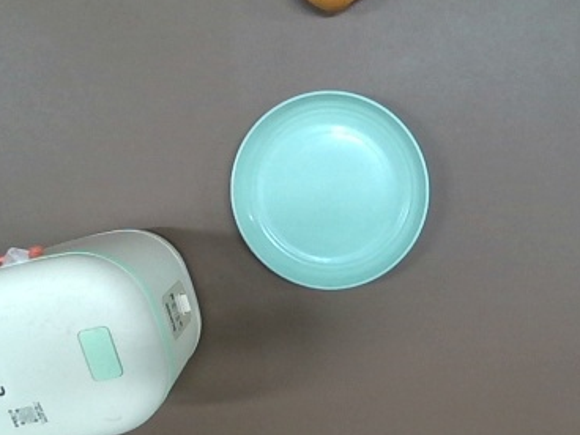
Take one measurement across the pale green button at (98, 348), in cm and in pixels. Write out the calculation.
Real size ≈ 4.3 cm
Edges: (92, 329), (108, 378)
Size in the image = √((108 − 92)² + (378 − 329)²) = 52 px
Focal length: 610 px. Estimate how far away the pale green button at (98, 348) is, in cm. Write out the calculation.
Distance = focal length × real size / size in the image = 610 × 4.3 / 52 = 50.4 cm
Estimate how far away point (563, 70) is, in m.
0.592
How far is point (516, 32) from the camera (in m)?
0.584
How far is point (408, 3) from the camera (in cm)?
58.1
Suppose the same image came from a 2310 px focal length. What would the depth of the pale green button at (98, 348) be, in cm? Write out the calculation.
Distance = focal length × real size / size in the image = 2310 × 4.3 / 52 = 191.0 cm
